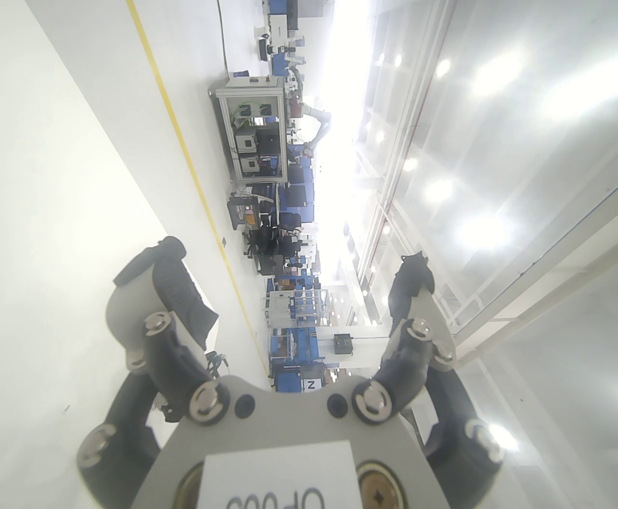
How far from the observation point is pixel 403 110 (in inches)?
206.92

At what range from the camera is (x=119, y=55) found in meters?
1.334

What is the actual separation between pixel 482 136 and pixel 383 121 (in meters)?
2.681

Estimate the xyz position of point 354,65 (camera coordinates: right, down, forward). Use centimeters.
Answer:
(138.7, -454.1, 520.6)

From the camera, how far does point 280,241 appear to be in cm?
452.0

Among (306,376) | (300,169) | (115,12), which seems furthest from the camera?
(306,376)

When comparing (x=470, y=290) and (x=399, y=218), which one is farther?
(x=399, y=218)

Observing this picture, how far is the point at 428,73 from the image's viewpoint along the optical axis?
467.5 cm

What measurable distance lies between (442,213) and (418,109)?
99.54 inches

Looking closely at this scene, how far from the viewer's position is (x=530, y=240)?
11.324 ft

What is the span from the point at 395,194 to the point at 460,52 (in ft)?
10.028

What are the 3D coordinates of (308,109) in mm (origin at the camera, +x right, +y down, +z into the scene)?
(173, -2165, 3238)

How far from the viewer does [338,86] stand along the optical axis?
5.373 meters

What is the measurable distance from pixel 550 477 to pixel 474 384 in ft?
5.159

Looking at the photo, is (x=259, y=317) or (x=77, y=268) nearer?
(x=77, y=268)

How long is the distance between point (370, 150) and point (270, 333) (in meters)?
6.150

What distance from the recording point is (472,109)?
397.7cm

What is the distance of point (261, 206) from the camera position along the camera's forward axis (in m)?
3.679

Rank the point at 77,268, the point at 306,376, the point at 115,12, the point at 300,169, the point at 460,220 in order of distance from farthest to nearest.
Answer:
the point at 306,376
the point at 460,220
the point at 300,169
the point at 115,12
the point at 77,268

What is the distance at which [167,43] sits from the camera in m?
1.827

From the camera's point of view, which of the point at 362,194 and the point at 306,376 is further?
the point at 362,194

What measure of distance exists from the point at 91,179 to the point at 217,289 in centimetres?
259.1

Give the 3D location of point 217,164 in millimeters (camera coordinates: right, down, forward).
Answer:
(-1061, -1170, 2846)
